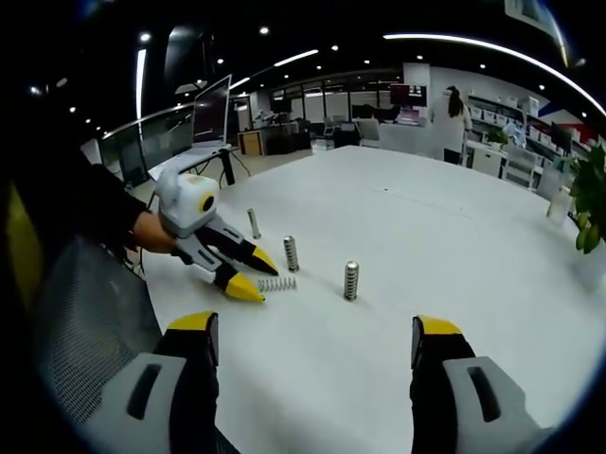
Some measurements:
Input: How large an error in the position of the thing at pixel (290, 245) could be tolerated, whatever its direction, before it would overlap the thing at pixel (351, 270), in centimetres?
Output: 8.1
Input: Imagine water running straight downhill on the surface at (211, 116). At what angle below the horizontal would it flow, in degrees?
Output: 78
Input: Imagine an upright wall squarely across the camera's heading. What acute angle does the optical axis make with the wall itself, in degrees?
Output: 59
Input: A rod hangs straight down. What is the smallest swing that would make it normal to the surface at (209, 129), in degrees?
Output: 77
